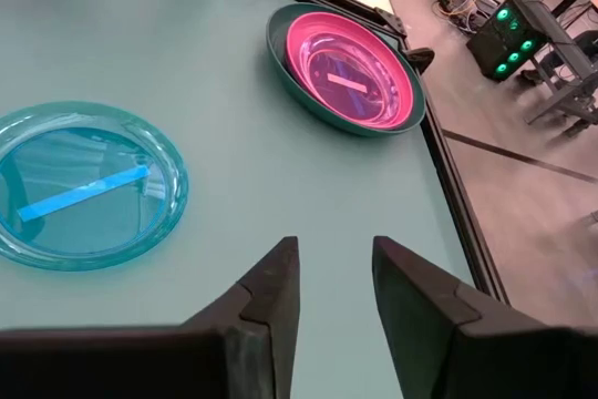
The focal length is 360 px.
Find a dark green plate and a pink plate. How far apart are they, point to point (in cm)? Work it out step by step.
Dark green plate: at (302, 94), depth ≈ 43.2 cm
Pink plate: at (344, 65), depth ≈ 50.1 cm
Offset across the image ≈ 8.5 cm
Depth offset = 50.1 − 43.2 = 6.9 cm
Straight-line distance = √(offset across the image² + depth offset²) = √(8.5² + 6.9²) = 10.9 cm
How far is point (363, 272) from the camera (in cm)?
36.8
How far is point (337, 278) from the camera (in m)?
0.351
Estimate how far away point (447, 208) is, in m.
0.483
